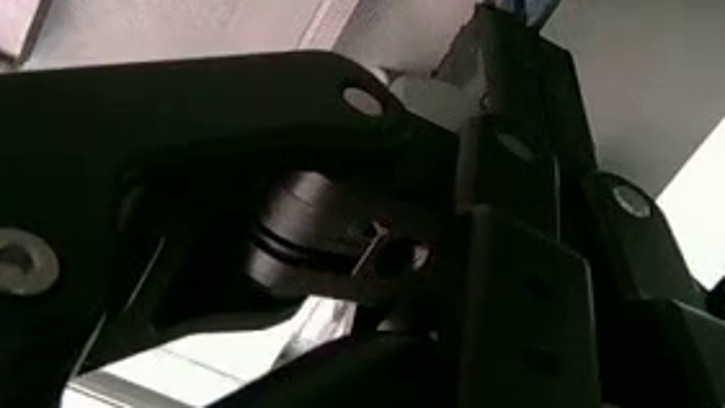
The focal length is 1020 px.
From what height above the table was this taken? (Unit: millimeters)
172 millimetres.
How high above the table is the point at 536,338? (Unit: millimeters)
106 millimetres.
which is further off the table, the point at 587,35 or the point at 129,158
The point at 129,158.
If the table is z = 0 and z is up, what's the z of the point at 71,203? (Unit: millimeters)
105 millimetres.
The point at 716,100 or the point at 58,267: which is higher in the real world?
The point at 58,267.
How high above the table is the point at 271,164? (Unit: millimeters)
84 millimetres.
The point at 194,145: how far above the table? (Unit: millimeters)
90 millimetres.
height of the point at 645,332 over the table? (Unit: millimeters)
96 millimetres.
